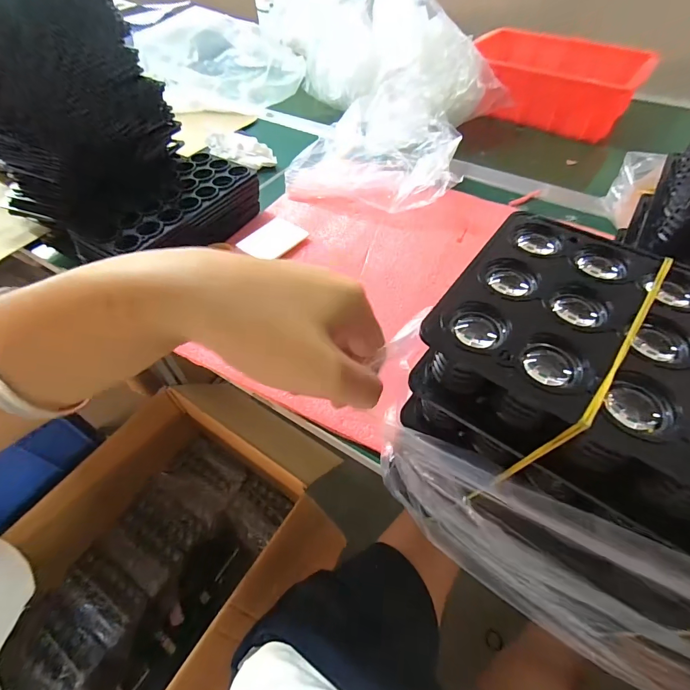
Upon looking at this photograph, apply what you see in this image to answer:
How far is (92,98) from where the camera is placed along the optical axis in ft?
1.44

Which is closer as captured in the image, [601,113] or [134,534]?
[601,113]

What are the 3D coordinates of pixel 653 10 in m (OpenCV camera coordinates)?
(0.811, -0.878, 0.964)

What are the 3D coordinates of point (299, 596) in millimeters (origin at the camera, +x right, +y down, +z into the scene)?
(-63, 348, 506)

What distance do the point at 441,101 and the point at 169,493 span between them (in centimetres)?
98.8

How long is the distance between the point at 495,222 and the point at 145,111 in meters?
0.49

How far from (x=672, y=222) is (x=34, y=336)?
1.062ft

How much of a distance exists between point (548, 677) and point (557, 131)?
89.4 centimetres

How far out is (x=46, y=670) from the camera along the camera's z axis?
0.72 m

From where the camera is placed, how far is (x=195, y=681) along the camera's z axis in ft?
1.77

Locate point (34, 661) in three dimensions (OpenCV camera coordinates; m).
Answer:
(-0.594, 0.606, 0.701)

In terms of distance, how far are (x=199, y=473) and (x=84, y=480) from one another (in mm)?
263

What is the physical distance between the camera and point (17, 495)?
2.121ft

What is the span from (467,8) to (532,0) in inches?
7.78

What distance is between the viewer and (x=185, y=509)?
2.884 ft

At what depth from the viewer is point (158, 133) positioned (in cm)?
52.2

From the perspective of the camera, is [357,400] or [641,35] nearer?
[357,400]

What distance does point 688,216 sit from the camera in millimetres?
199

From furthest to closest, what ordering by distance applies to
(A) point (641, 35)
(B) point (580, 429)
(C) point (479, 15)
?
(C) point (479, 15)
(A) point (641, 35)
(B) point (580, 429)

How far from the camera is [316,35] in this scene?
0.58 m

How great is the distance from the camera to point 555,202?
501 mm

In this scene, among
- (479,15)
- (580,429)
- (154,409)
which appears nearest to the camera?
(580,429)

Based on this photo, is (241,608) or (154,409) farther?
(154,409)
